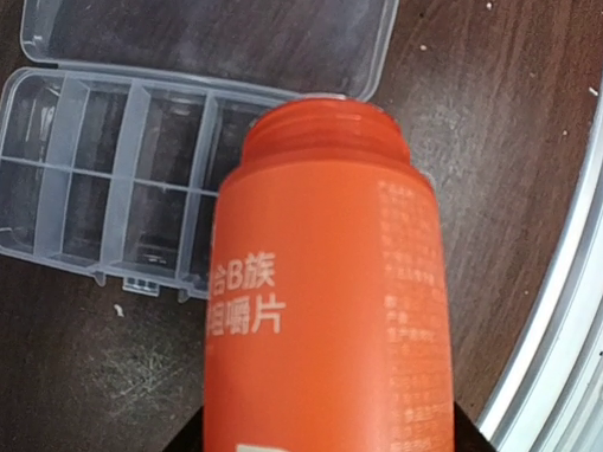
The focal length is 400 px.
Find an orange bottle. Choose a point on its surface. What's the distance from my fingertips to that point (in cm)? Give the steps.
Where the fingertips would meet: pixel (330, 424), depth ~ 9.3 cm
Orange bottle: pixel (329, 370), depth ~ 5.7 cm
Ahead = object depth - fingertip depth = 5.7 - 9.3 = -3.6 cm
Right of the fingertips ~ 0.0 cm
Down from the fingertips ~ -3.0 cm
Distance = sqrt(ahead**2 + right**2 + down**2) = sqrt((-3.6)**2 + 0.0**2 + (-3.0)**2) = 4.7 cm
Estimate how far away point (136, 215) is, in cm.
12.5
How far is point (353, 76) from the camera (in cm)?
13.9
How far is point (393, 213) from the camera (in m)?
0.069
